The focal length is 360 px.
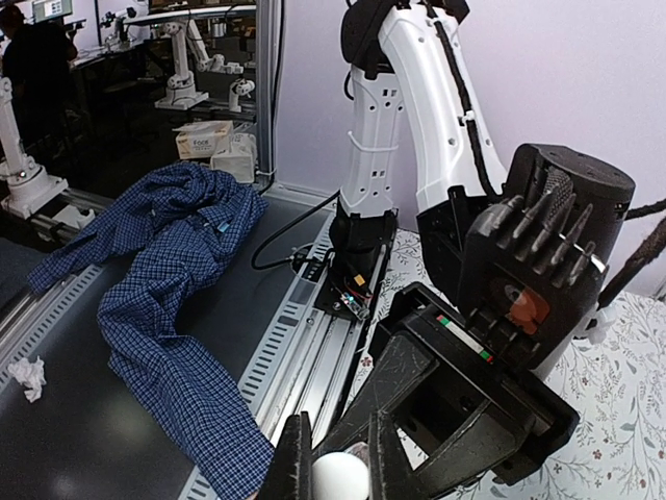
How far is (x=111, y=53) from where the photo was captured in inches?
93.06

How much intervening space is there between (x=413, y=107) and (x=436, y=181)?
0.07m

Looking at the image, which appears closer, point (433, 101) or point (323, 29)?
point (433, 101)

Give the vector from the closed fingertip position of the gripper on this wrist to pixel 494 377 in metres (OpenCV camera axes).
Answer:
(0.061, -0.002, 0.029)

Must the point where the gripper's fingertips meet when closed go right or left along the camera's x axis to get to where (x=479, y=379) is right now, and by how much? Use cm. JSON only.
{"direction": "right", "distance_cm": 5.3}

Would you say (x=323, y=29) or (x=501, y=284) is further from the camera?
(x=323, y=29)

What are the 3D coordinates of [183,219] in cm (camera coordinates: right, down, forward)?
(-28.9, -5.5, 63.9)

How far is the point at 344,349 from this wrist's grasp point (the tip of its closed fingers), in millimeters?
399

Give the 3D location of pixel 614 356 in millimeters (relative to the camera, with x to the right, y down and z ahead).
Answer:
(502, 195, 478)

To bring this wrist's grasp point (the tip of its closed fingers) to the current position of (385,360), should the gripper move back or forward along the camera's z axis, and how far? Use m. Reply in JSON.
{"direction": "forward", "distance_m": 0.035}

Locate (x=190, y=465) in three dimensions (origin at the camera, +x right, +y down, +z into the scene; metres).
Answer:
(-0.165, 0.250, 0.334)

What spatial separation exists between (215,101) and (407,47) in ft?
3.54

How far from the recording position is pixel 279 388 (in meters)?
0.43

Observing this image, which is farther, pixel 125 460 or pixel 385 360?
pixel 125 460

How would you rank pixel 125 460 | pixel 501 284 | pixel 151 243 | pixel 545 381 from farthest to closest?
pixel 151 243 > pixel 545 381 > pixel 125 460 > pixel 501 284

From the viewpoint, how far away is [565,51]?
45.0 centimetres

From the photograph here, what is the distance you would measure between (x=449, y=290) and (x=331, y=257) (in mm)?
394

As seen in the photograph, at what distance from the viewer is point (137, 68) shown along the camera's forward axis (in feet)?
8.86

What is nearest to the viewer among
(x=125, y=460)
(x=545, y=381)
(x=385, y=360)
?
(x=385, y=360)

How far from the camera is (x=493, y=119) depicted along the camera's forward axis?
0.57 metres

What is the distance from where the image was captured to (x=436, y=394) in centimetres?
13.6

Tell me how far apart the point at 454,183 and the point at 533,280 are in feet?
0.59

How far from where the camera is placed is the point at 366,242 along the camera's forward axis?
0.49m

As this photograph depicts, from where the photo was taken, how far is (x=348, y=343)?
489mm

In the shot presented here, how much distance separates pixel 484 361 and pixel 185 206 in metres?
0.61

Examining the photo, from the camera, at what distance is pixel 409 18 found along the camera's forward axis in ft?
0.82

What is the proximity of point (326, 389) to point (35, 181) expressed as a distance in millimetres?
796
